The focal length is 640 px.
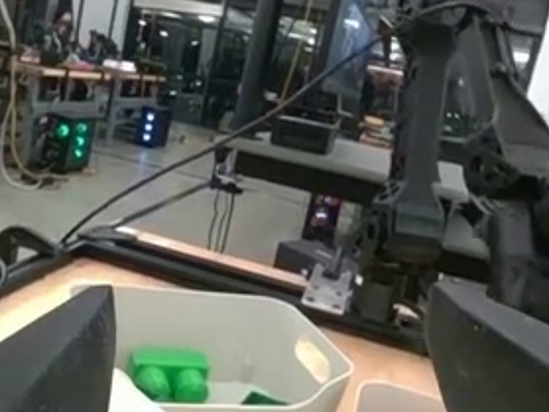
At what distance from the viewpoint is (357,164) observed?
4.051 ft

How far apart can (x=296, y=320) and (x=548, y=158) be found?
26.4 centimetres

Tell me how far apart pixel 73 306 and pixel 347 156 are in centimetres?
122.4

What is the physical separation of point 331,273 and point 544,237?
38.7 centimetres

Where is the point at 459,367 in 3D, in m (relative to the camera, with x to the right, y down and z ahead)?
(0.027, 0.024, 0.098)

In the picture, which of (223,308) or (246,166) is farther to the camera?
(246,166)

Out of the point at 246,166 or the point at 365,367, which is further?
the point at 246,166

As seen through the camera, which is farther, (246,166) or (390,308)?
(246,166)

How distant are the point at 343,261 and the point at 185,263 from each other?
205mm

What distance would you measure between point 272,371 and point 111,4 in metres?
5.540

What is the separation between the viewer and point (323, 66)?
1.205 meters

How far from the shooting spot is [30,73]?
178.17 inches

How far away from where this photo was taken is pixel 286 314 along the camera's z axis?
1.822ft

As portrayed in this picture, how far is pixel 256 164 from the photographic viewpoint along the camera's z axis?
48.35 inches

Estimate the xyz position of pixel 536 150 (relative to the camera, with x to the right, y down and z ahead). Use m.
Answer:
(0.230, -0.049, 0.590)

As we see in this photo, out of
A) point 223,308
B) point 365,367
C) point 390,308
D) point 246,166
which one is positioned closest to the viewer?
point 223,308

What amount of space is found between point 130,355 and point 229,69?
203.51 inches

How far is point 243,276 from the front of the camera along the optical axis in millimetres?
852

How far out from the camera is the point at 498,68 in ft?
2.085

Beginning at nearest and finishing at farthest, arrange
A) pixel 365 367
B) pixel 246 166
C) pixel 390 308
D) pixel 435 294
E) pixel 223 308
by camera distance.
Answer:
pixel 435 294 → pixel 223 308 → pixel 365 367 → pixel 390 308 → pixel 246 166

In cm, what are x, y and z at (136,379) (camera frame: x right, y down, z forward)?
(-11.0, 13.7, 49.8)

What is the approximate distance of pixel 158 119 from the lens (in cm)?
544.6

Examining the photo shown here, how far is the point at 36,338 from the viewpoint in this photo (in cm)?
8.0
